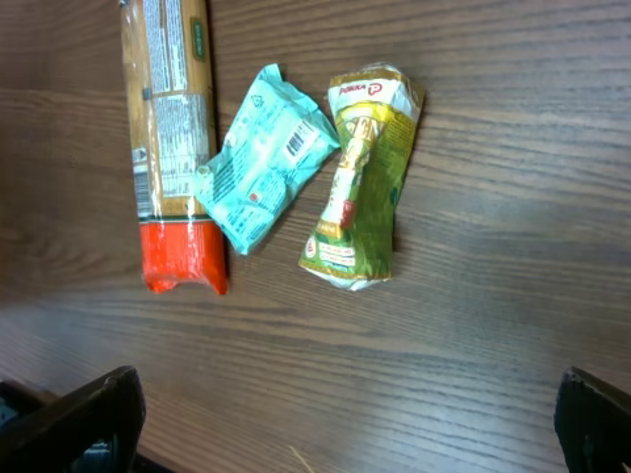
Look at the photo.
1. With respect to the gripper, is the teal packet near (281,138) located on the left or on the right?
Left.
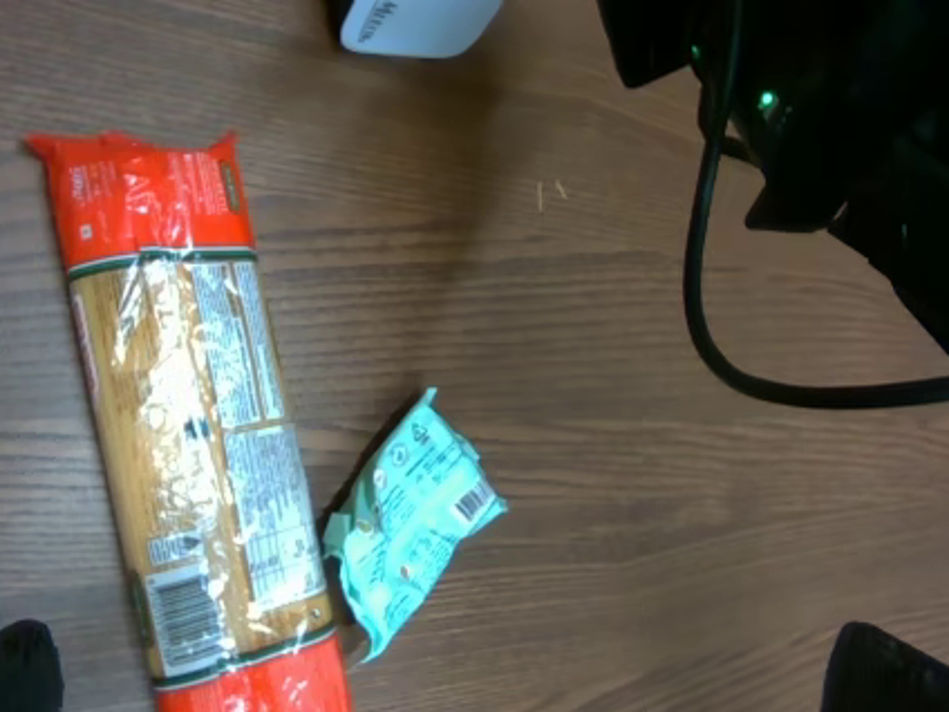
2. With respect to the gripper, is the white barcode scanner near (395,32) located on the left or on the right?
Left.
